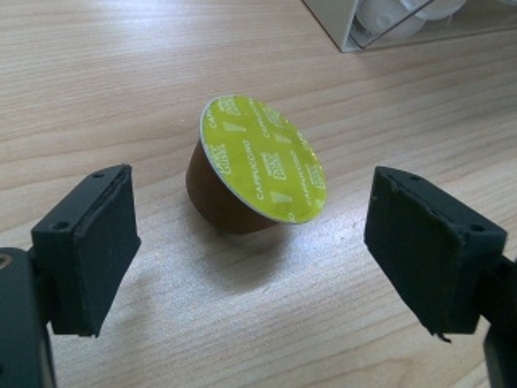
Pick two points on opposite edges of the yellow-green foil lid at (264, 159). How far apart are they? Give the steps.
Actual size ≈ 5.3 cm
Edge pixels: (206, 106), (319, 210)
Size in the image = √((319 - 206)² + (210 - 106)²) = 154 px
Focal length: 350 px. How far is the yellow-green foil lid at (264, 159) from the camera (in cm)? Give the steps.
Depth = focal length · actual size / size in the image = 350 · 5.3 / 154 = 12.0 cm
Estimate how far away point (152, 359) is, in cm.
11.6
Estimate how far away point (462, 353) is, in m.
0.13
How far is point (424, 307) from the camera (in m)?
0.08
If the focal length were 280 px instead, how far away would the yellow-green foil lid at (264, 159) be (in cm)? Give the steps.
Depth = focal length · actual size / size in the image = 280 · 5.3 / 154 = 9.6 cm
